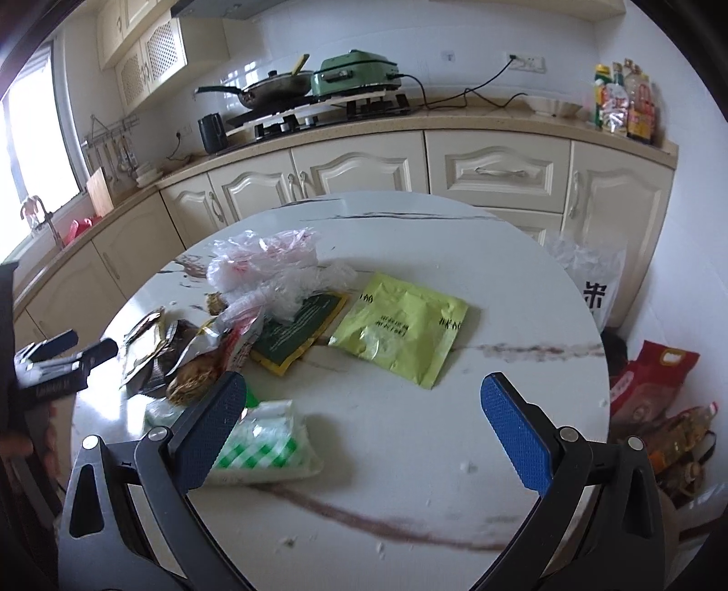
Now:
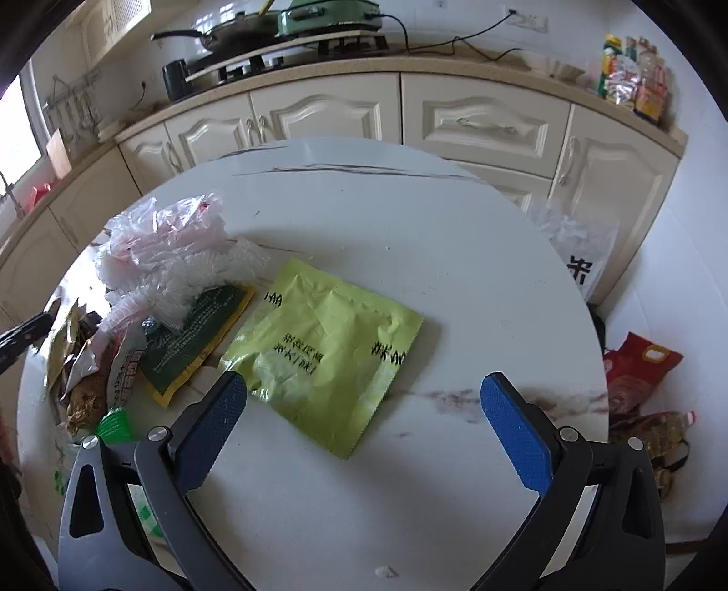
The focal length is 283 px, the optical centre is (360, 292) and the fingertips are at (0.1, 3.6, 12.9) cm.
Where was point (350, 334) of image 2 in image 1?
[424, 313]
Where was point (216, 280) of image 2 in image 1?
[321, 287]
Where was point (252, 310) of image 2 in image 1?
[351, 306]
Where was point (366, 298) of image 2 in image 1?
[431, 294]
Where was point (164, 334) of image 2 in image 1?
[274, 326]
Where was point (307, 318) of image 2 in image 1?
[393, 307]
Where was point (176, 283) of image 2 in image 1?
[292, 286]
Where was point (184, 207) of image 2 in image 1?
[286, 236]
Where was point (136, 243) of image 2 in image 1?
[251, 258]
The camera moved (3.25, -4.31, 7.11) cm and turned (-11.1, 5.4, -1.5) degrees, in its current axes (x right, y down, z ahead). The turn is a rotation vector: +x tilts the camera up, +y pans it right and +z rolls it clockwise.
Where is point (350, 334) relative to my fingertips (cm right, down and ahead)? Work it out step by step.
Match in image 1: (424, 313)
Lens distortion: small
Without the rotation = (424, 313) rotated by (11.1, -5.4, 1.5) degrees = (397, 259)
Parallax in y = 259 - 334 = -75 px
Pixels from centre = 259 - 292 = -33 px
Depth = (focal length * move down - pixels from centre * move ahead) / parallax = (283 * (-4.31) - (-33) * 7.11) / (-75) = (-1219.73 - (-234.63)) / (-75) = -985.1 / (-75) = 13.1 cm
Right of the camera = (x - centre x) * depth / focal length = (350 - 360) * 13.1 / 283 = -0.5 cm
Down from the camera = (y - centre y) * depth / focal length = (334 - 292) * 13.1 / 283 = 1.9 cm
Offset = (right, down, depth) - fingertips = (-0.5, 1.9, 13.1) - (0.1, 3.6, 12.9) = (-0.6, -1.7, 0.2) cm
Would closing now pinch that exact spot? maybe
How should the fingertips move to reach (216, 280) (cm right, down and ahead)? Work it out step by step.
Match in image 1: (321, 287)
Lens distortion: too large to triangulate
Depth by eye ≈ 15.6 cm
Right of the camera ≈ -8.7 cm
Down from the camera ≈ -0.7 cm
Offset = (right, down, depth) - fingertips = (-8.7, -0.7, 15.6) - (0.1, 3.6, 12.9) = (-8.8, -4.3, 2.7) cm
Would closing now pinch that exact spot? no
